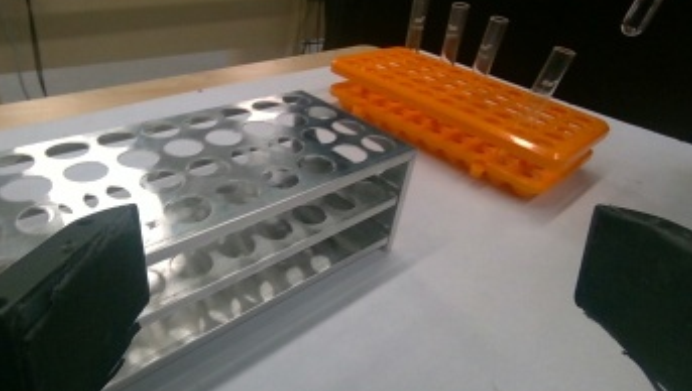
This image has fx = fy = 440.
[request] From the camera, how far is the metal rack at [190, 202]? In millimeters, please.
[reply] 178 millimeters
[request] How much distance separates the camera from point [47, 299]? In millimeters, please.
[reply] 57 millimeters
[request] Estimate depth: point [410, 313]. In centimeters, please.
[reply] 24.6 centimeters
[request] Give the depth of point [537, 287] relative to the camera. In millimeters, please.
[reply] 282 millimeters
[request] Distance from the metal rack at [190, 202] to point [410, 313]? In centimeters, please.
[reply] 13.7 centimeters
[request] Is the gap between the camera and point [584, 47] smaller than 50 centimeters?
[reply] No
